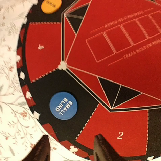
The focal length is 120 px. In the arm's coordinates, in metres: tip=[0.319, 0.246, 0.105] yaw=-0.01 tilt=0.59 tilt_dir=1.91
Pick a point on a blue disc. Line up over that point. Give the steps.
Blue disc: pixel (60, 105)
Spot straight below the gripper: (84, 117)
Error right in the image ≈ -0.040 m
Error up in the image ≈ 0.022 m
Image right, in the arm's axes = (cos(yaw), sin(yaw)) = (cos(-0.01), sin(-0.01)) = (1.000, -0.010)
Image up, in the arm's axes = (-sin(yaw), cos(yaw)) = (0.010, 1.000)
Move = error right × image right + error up × image up = -0.040 × (1.000, -0.010) + 0.022 × (0.010, 1.000) = (-0.040, 0.022) m
New position = tip + move = (0.319, 0.246) + (-0.040, 0.022) = (0.279, 0.268) m
Distance to move = √((-0.040)² + 0.022²) = 0.046 m
Lined up already (within 0.02 m)? 0.046 ≥ 0.02, so no
